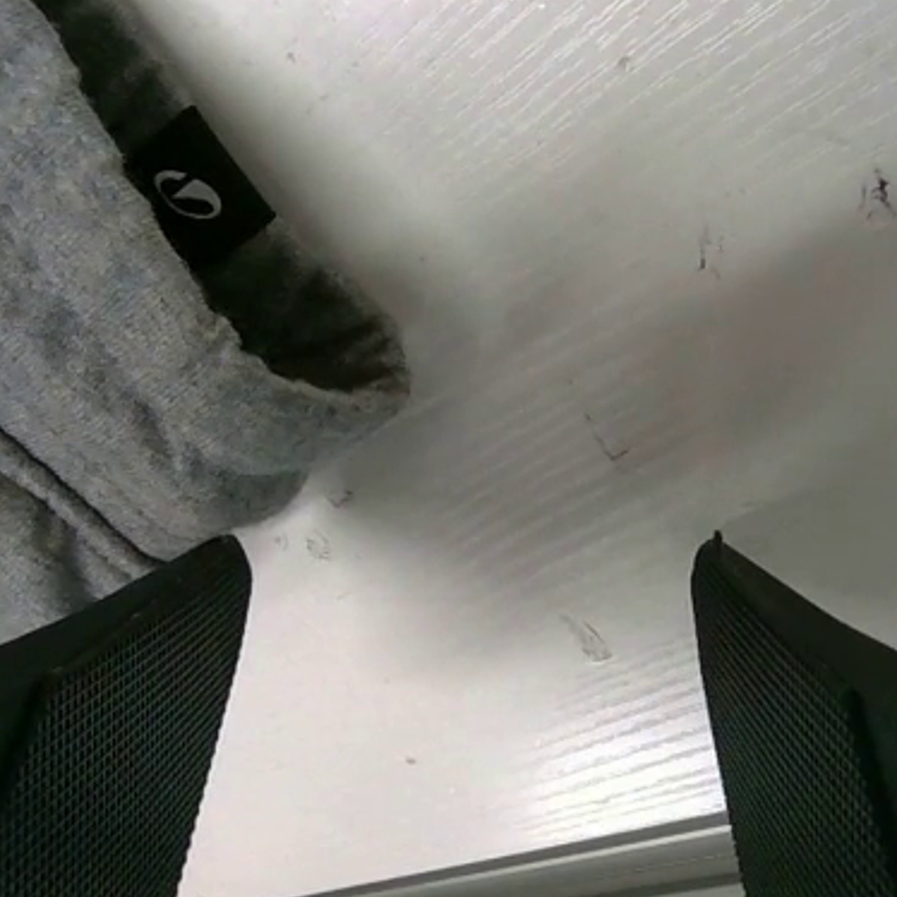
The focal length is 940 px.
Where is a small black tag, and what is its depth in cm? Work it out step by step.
Location: (209, 212)
Endpoints: (154, 137), (236, 246)
Span in the image = sqrt((236 - 154)**2 + (246 - 137)**2) = 136 px
Physical span ~ 1.7 cm
Distance = focal length * physical span / span in the image = 940 * 1.7 / 136 = 11.8 cm
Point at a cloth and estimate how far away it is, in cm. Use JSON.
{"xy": [3, 406], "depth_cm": 14.9}
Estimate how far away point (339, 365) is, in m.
0.14
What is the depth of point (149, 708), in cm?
11.0
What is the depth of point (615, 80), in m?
0.11
